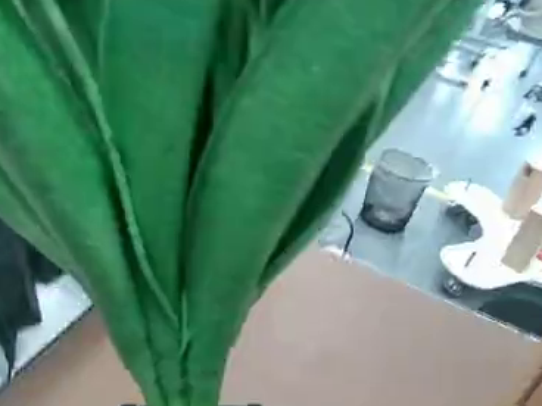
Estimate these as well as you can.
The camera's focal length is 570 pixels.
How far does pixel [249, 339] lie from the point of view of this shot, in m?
0.738 meters
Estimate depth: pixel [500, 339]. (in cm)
84.1 centimeters
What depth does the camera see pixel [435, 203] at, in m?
2.922 meters
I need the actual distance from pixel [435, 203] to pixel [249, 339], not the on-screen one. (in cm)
234.8 centimeters
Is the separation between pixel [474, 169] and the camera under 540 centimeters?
Yes
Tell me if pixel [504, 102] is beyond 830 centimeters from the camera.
No
